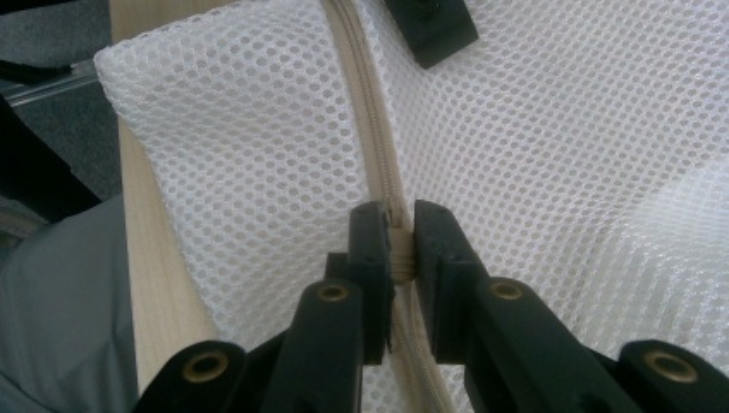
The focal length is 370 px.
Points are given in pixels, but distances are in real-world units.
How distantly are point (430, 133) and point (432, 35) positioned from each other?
0.036 m

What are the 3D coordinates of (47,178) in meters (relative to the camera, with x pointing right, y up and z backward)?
(-0.284, 0.027, -0.333)

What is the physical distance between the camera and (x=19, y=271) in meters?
0.225

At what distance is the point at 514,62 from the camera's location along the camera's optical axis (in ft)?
0.512

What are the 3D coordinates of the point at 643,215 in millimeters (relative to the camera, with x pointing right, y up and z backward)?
(105, -3, -138)

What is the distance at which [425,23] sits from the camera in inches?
5.37

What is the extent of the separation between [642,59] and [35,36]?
1.540m

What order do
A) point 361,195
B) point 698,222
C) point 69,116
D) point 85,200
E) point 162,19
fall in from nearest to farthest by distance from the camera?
point 361,195 < point 698,222 < point 162,19 < point 85,200 < point 69,116

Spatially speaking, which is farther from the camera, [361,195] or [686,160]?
[686,160]

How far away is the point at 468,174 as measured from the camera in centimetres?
15.0

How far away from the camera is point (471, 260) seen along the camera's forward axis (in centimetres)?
7.5

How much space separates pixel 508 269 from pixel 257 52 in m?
0.117

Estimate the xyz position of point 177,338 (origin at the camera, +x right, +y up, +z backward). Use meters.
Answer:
(-0.074, -0.052, -0.149)

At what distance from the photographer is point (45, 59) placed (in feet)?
3.557

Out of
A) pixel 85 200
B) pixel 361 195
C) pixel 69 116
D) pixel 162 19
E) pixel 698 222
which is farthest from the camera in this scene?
pixel 69 116

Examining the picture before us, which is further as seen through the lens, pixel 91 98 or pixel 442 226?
pixel 91 98

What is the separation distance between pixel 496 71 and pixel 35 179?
388mm

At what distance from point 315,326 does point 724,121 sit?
179 mm

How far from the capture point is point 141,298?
0.510 feet

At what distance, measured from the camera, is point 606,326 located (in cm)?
11.9

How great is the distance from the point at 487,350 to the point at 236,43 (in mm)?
116

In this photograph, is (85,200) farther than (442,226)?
Yes

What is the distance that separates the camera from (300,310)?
66mm
